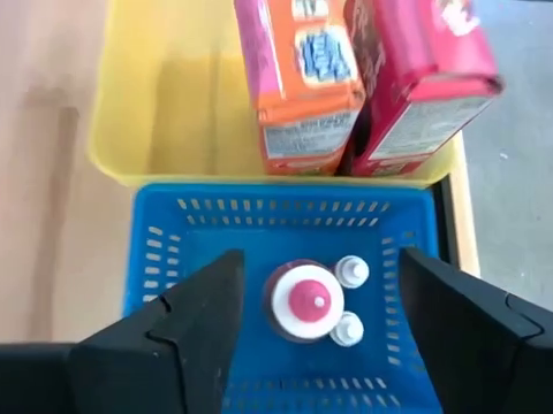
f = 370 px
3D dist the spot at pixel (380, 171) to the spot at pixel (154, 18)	19.7 centimetres
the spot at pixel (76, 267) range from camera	23.8 centimetres
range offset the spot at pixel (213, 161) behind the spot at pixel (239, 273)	16.0 centimetres
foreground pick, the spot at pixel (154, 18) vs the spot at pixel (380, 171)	the spot at pixel (380, 171)
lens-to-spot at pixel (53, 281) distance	23.6 centimetres
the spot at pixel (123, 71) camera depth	21.6 centimetres
